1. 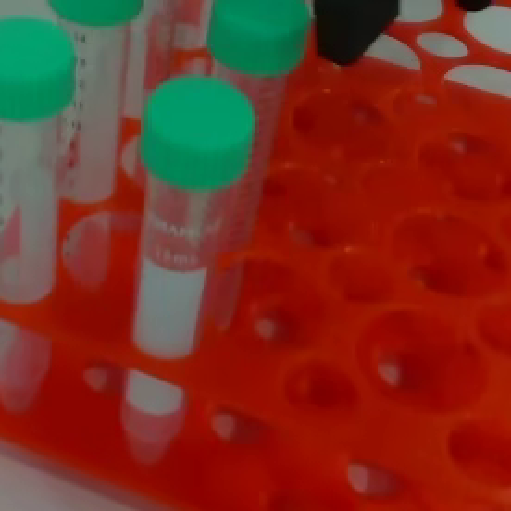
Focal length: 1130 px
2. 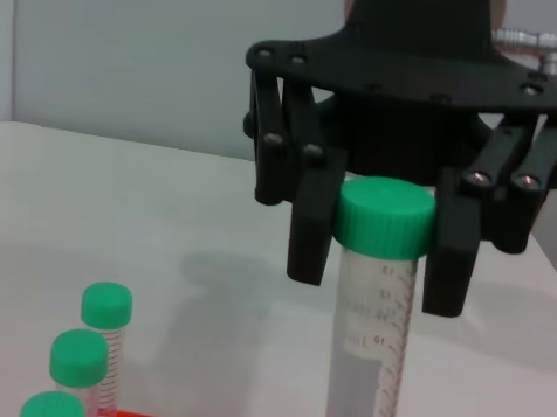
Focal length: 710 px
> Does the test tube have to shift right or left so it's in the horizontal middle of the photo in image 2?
Left.
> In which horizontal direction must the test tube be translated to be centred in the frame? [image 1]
Right.
